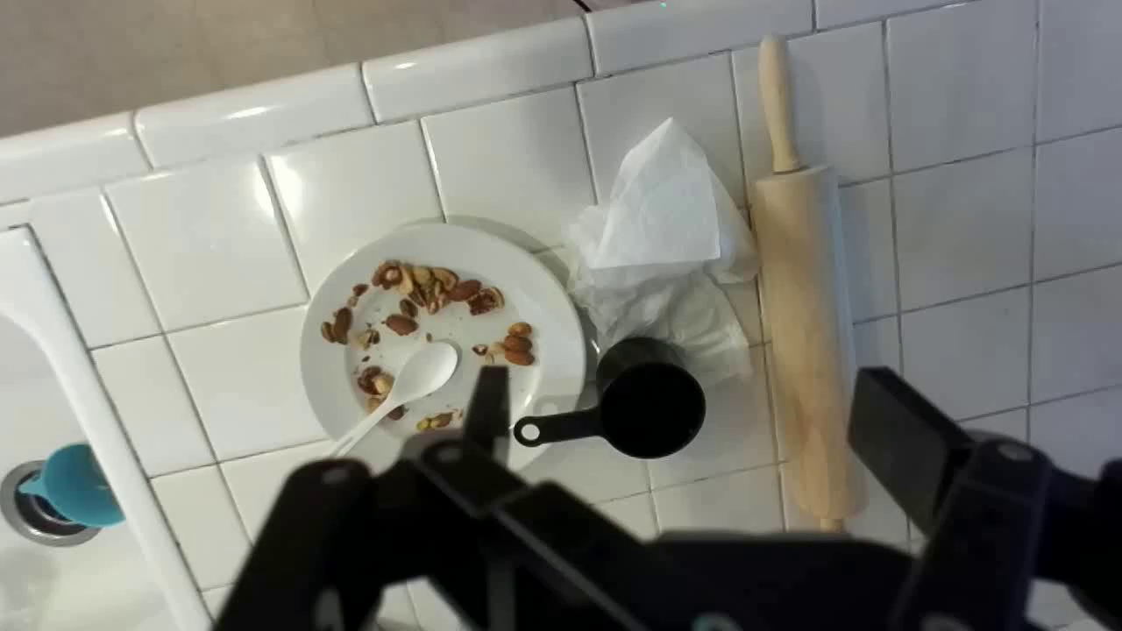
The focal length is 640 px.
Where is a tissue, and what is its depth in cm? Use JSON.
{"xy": [663, 210], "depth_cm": 42.0}
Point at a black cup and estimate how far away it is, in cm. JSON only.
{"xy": [653, 408], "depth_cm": 45.3}
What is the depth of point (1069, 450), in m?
0.57
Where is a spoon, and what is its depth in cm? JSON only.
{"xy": [427, 371], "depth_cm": 48.4}
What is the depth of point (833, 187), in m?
0.43
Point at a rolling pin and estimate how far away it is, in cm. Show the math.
Pixel: (803, 333)
Endpoints: (760, 288), (843, 279)
Span in the image = √((843 - 760)² + (288 - 279)²) = 83 px
Physical span ≈ 5.7 cm
Depth = focal length × physical span / span in the image = 640 × 5.7 / 83 = 44.0 cm
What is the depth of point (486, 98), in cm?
44.6
